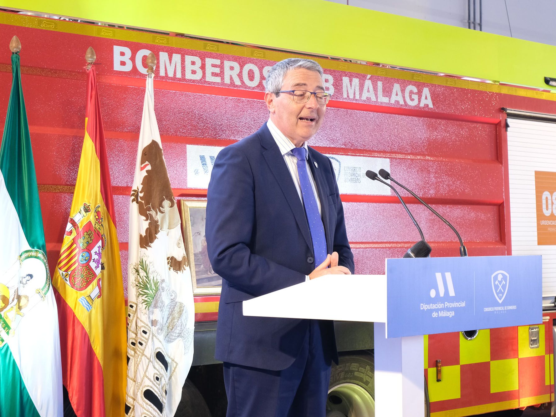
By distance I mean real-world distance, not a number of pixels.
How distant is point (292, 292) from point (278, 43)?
6.54 feet

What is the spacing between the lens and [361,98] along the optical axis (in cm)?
322

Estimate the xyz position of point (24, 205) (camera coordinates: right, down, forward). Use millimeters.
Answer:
(-974, -13, 2264)

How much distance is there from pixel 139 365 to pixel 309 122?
126 cm

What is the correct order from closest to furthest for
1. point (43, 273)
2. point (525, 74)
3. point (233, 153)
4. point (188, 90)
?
point (233, 153) → point (43, 273) → point (188, 90) → point (525, 74)

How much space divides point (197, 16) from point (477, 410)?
268cm

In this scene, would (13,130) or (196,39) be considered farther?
(196,39)

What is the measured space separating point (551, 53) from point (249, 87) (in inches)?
91.0

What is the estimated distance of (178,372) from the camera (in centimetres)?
249

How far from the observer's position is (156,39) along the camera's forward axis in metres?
2.65

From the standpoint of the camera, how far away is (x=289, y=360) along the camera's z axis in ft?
5.19

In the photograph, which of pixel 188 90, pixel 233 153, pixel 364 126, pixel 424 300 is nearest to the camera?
pixel 424 300

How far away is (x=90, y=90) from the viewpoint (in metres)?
2.43

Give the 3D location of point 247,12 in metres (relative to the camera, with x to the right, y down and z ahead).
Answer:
(-0.15, -0.95, 2.85)

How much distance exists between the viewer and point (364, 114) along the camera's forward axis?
3257 mm

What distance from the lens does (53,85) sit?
246 centimetres

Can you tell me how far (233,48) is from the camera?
9.33 feet

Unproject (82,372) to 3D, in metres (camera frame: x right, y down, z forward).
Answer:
(-0.76, 0.64, 2.30)

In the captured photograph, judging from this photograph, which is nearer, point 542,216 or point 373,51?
point 373,51

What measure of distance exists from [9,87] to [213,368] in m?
1.51

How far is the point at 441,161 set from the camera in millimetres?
3537

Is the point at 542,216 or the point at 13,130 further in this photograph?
the point at 542,216

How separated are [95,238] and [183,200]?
471 millimetres
